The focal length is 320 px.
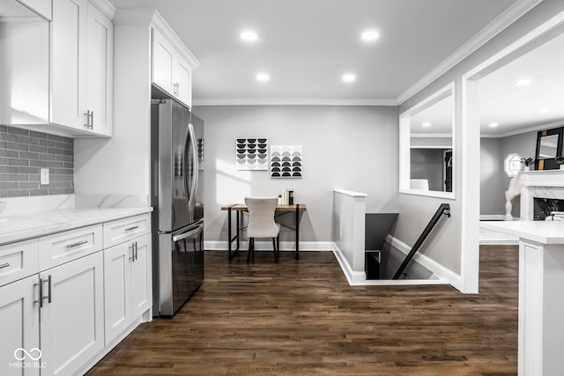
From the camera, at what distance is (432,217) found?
4.05m

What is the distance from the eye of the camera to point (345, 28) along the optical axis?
2.82 m

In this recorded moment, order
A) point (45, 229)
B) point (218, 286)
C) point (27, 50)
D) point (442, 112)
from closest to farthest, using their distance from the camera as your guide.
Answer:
point (45, 229), point (27, 50), point (218, 286), point (442, 112)

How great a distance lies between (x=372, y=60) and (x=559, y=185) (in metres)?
5.75

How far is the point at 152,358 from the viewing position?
2033 mm

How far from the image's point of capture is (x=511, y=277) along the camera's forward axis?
385cm

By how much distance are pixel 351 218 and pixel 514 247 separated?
3.88 m

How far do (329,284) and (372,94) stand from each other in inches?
119

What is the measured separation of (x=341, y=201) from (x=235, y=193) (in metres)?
1.79

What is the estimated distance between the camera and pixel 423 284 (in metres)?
3.50

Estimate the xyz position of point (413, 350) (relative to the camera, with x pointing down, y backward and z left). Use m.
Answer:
(1.09, -2.13, -0.88)

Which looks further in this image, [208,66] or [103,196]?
[208,66]

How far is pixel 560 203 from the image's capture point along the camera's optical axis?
22.5ft

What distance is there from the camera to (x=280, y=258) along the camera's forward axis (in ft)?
15.7

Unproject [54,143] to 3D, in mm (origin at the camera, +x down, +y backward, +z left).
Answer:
(-330, -2340, 1675)

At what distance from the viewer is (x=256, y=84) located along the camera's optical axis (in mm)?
4383

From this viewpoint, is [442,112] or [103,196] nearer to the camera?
[103,196]

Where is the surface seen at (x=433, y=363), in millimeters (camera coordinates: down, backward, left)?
(1092, -1982, -941)

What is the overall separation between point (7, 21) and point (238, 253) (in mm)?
3880

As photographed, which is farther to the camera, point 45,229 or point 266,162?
point 266,162

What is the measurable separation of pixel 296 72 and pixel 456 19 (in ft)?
5.92

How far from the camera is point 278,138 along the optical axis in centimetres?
526

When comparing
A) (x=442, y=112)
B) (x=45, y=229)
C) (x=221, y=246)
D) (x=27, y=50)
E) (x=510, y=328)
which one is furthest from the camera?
(x=442, y=112)
